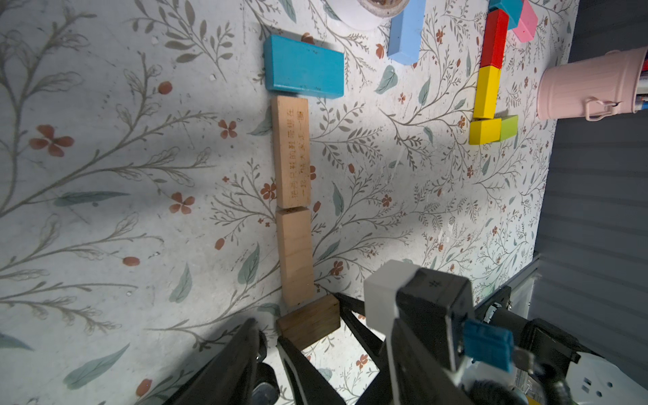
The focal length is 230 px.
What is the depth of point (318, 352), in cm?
23.2
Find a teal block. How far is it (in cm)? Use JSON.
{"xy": [302, 67], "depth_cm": 15.7}
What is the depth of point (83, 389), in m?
0.134
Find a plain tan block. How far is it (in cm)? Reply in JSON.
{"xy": [297, 255], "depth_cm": 18.3}
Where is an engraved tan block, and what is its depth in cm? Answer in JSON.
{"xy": [291, 153], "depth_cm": 16.6}
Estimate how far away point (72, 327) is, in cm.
12.6
